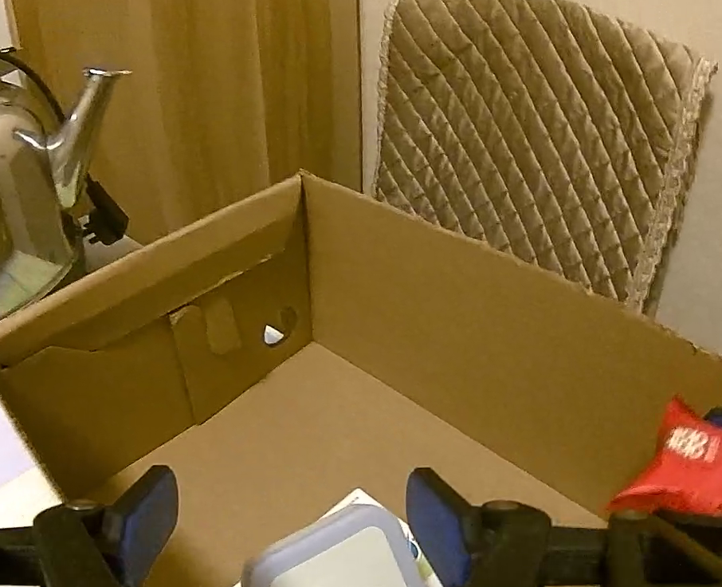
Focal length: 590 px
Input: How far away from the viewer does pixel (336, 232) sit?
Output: 13.7 inches
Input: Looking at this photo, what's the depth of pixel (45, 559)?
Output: 2.8 inches
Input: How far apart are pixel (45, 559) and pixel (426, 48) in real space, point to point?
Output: 29.1 inches
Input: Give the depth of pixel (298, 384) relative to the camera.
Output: 15.2 inches
